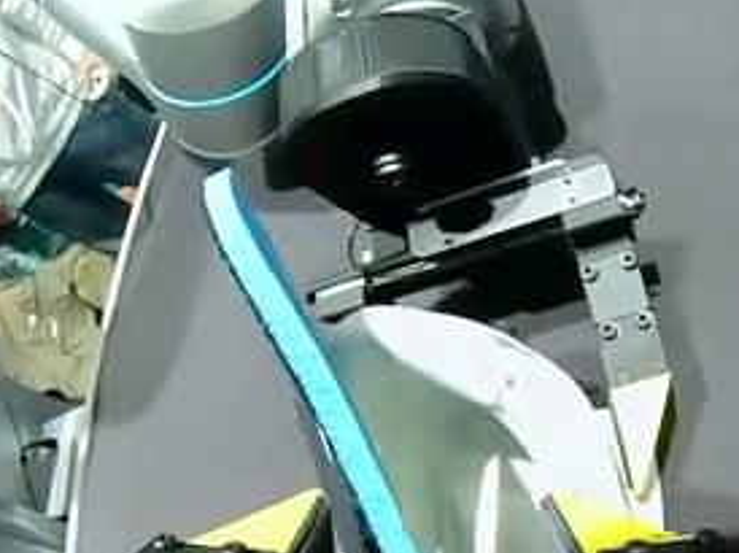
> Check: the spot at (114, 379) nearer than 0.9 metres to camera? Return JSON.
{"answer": true}
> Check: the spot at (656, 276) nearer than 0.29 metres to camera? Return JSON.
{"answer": true}
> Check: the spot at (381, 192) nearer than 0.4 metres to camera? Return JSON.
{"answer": true}
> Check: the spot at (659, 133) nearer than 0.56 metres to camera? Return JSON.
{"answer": true}
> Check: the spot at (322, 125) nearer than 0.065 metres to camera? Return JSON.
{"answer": false}
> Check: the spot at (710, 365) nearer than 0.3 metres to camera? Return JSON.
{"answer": true}
